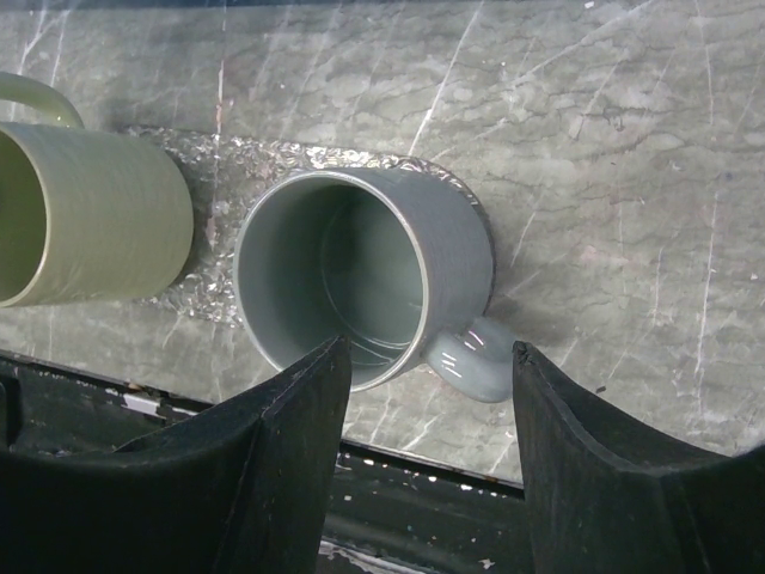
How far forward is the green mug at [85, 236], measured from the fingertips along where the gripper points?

10.4 centimetres

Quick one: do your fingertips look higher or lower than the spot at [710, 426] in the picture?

higher

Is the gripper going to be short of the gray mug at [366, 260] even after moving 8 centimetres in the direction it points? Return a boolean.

true

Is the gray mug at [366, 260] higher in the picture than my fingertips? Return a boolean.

true

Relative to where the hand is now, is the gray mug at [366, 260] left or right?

left

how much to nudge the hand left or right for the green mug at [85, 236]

left by 17.8 centimetres

